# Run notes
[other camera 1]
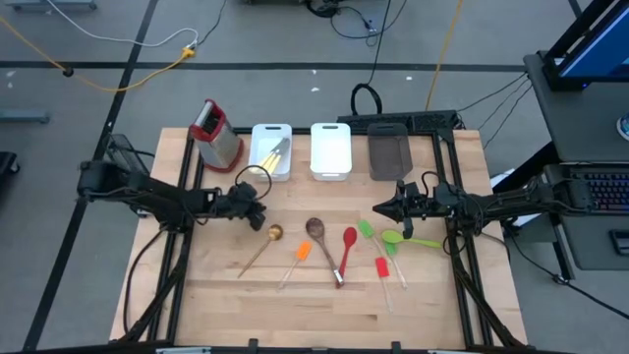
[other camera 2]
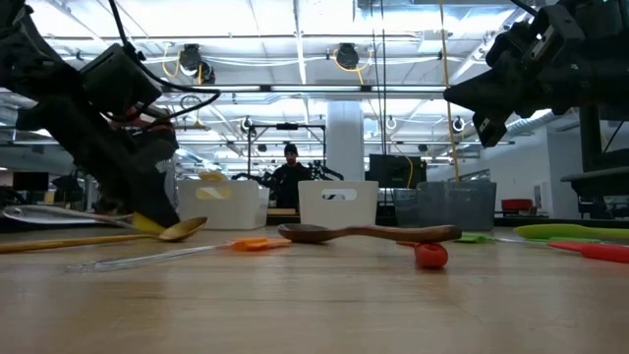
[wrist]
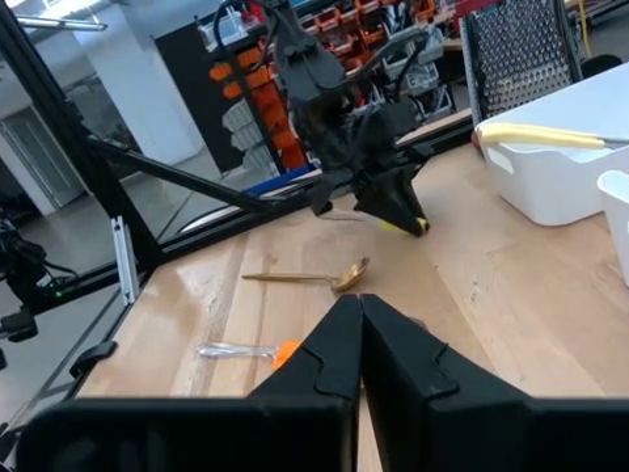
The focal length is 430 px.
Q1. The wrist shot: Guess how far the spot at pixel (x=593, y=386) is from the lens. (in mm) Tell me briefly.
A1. Around 249 mm.

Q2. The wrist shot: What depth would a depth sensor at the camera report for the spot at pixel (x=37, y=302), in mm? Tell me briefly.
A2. That's 783 mm.

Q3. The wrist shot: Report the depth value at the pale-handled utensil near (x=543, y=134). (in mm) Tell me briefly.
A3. The pale-handled utensil near (x=543, y=134) sits about 398 mm away.

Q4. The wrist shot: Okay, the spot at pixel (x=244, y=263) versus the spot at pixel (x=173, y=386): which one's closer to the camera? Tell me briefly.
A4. Going with the spot at pixel (x=173, y=386).

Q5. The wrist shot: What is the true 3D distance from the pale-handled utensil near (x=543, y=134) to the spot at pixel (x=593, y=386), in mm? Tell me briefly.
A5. Straight line: 242 mm.

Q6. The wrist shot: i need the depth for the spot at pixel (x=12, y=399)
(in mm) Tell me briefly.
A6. 2396 mm, roughly.

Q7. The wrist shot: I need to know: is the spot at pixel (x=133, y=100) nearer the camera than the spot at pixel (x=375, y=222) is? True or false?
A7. false

